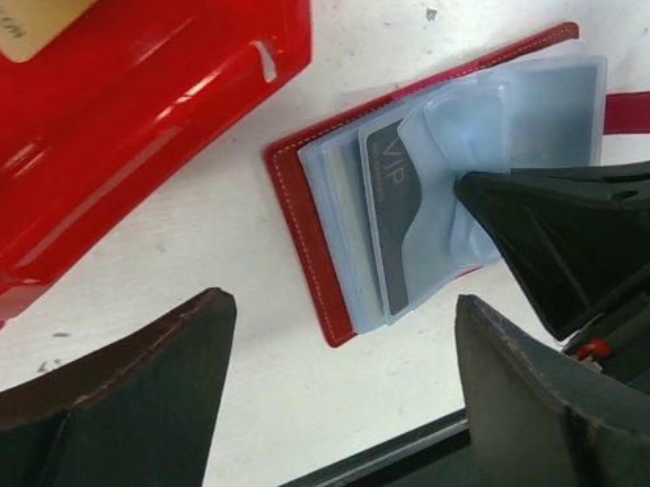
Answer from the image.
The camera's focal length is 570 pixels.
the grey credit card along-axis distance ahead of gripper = 8.6cm.
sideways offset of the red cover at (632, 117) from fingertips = 13.6cm right.
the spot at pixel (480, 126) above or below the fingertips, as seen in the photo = Above.
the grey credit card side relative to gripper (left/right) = Right.
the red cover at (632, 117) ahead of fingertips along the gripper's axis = 14.0cm.
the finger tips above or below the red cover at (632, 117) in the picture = Below.
